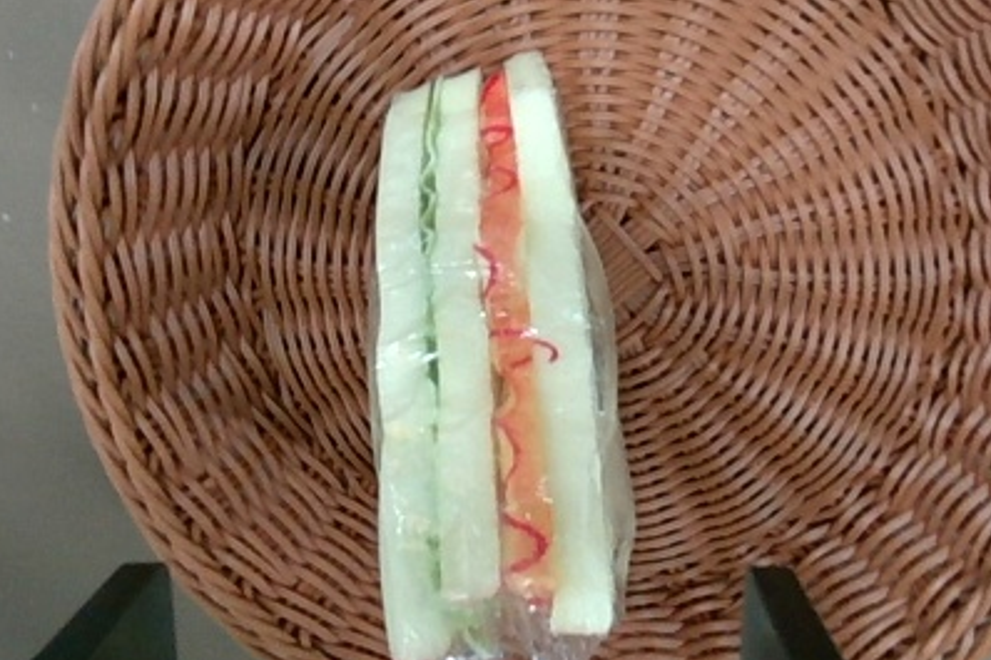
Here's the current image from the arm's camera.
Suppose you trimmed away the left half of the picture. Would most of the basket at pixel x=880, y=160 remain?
Yes
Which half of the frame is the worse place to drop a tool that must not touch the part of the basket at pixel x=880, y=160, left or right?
Right
